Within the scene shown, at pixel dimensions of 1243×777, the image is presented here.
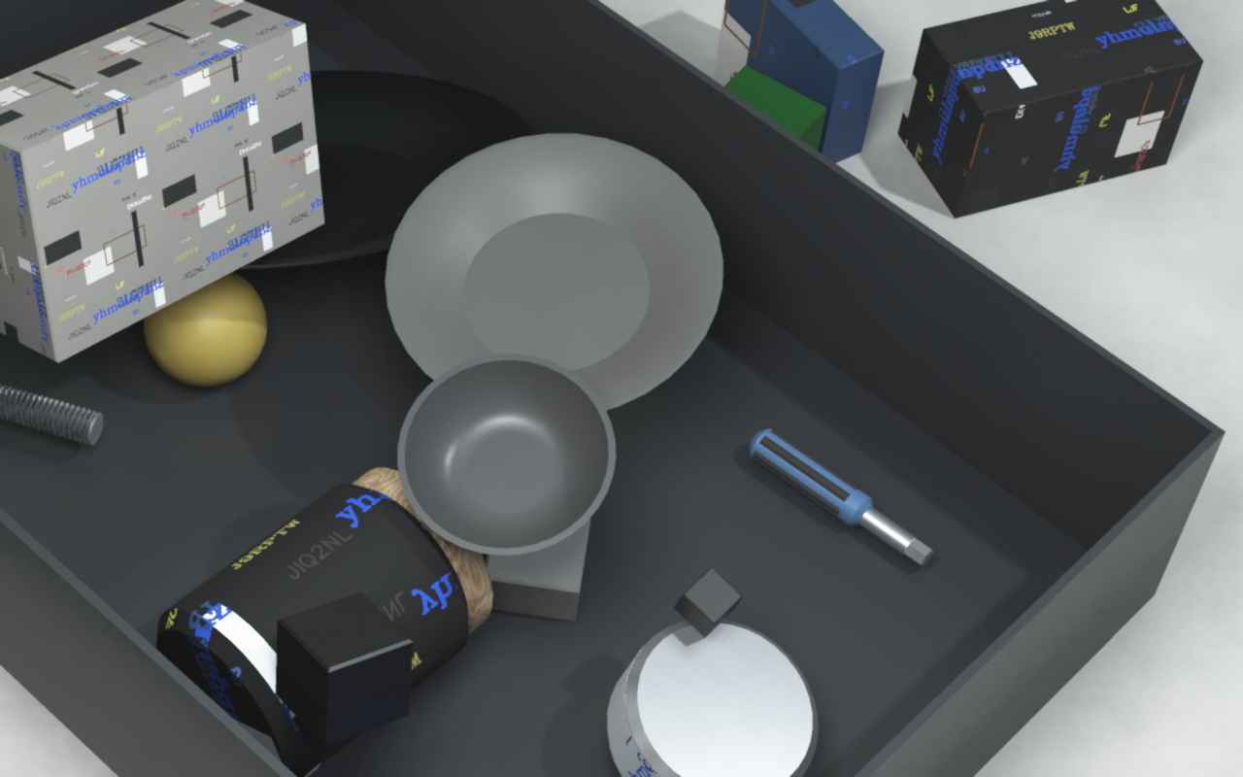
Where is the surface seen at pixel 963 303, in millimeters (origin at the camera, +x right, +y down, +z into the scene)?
(155, -38, 1139)

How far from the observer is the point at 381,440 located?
1.18 m

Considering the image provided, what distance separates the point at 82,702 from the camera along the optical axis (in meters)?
1.03

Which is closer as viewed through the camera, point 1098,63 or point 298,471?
point 298,471

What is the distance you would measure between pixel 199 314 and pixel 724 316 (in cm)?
26.3

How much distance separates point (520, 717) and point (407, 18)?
0.42 metres

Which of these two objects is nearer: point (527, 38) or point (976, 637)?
point (976, 637)

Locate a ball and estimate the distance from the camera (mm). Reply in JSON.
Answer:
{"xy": [209, 333], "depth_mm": 1146}

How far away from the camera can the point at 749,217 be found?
121.5cm

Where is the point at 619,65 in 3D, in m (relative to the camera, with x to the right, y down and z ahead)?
(-0.001, -0.157, 1.222)

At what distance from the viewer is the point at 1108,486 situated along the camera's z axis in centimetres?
113.7

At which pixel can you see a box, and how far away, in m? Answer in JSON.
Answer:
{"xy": [808, 60], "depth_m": 1.287}

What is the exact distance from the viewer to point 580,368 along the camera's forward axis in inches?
43.48

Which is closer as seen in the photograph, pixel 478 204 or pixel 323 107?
pixel 478 204

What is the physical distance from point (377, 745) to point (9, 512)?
0.673 feet

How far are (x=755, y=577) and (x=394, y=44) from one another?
38.5 cm

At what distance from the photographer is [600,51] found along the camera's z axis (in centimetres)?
122.6

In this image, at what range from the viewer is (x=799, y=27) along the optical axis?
128.3cm

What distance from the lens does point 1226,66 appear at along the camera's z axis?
4.612 ft
